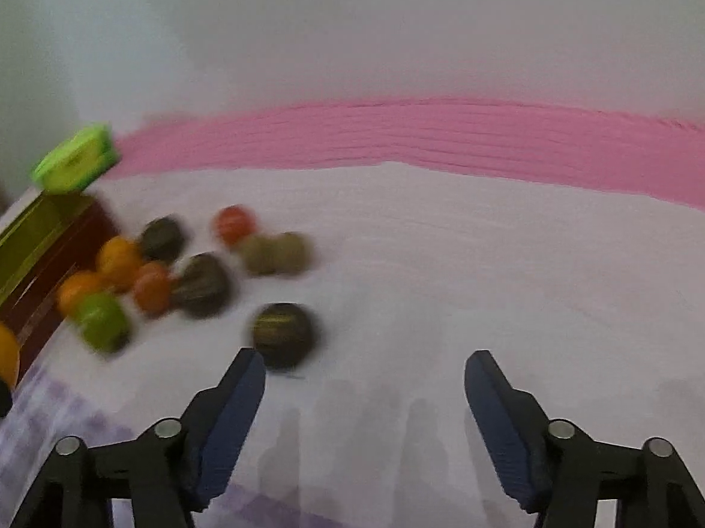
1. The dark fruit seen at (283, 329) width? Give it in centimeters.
About 3.1 centimeters.
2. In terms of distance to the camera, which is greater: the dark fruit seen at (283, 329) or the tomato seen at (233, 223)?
The more distant is the tomato.
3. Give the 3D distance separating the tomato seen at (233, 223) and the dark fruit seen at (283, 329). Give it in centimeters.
Roughly 9.8 centimeters.
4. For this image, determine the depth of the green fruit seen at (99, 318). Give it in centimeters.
17.8 centimeters or so.
